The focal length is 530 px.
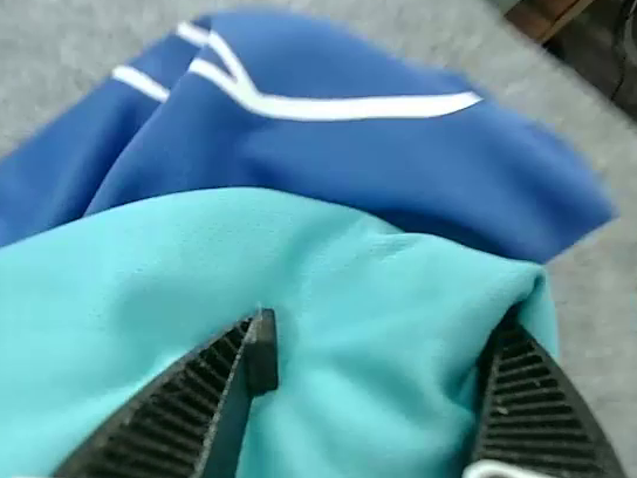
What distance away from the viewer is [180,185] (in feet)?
0.51

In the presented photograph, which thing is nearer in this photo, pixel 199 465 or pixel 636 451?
pixel 199 465

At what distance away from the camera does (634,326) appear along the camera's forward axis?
0.721 ft

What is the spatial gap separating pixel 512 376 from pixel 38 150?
15.0 centimetres

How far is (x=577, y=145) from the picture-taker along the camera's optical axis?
0.767ft

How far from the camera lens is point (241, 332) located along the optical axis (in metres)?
0.12

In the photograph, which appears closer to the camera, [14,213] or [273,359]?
[273,359]

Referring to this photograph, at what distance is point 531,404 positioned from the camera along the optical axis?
0.10m

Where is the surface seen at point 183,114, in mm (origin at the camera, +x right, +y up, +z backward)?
(-39, 36, -154)

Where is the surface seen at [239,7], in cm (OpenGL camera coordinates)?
(-3.0, 8.9, -20.4)

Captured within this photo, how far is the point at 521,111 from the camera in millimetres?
231

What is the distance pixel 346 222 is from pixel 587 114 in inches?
6.13

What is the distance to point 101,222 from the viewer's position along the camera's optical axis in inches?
5.38

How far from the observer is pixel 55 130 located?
169 millimetres

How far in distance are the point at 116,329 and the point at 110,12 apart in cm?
12.2

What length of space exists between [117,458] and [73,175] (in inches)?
4.02

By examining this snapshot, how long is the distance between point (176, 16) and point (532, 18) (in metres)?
1.03

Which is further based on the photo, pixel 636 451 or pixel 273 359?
pixel 636 451

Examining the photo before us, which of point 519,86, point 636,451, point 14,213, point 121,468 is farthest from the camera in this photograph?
point 519,86

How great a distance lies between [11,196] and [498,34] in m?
0.20

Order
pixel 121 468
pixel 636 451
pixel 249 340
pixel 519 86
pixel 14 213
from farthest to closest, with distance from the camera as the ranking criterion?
pixel 519 86 > pixel 636 451 > pixel 14 213 > pixel 249 340 > pixel 121 468

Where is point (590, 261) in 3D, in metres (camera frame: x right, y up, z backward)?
(0.110, -0.009, -0.221)

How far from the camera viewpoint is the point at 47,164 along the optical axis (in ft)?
0.53
